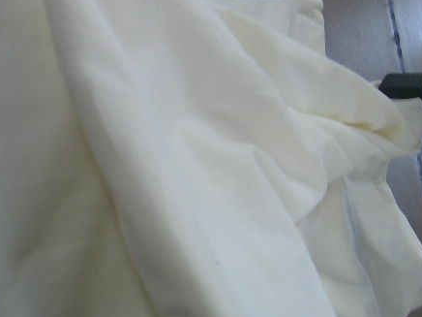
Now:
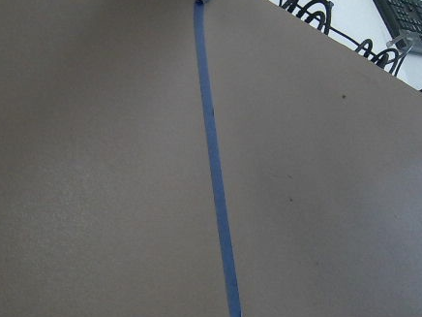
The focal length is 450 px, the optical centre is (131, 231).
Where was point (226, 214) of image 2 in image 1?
out of view
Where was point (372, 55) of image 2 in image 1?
out of view
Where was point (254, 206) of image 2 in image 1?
out of view
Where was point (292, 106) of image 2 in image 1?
out of view
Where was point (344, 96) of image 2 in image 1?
out of view
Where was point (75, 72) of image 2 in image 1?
out of view
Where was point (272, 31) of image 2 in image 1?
out of view
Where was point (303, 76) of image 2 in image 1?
out of view
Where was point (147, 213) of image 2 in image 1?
out of view
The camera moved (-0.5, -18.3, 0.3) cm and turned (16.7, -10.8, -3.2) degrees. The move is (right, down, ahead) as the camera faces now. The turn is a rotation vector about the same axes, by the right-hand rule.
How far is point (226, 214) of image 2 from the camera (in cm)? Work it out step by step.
Match in image 1: out of view, so can't triangulate
Depth by eye: about 29.6 cm
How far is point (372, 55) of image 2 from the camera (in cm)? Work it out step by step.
Match in image 1: out of view, so can't triangulate
Depth by eye: about 63.7 cm
